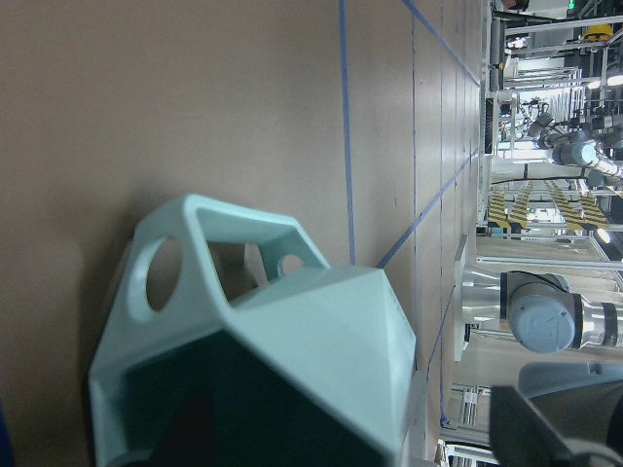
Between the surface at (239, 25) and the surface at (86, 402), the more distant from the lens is the surface at (239, 25).
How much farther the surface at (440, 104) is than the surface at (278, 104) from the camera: 51cm.
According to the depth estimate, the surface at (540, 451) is 11cm from the camera.
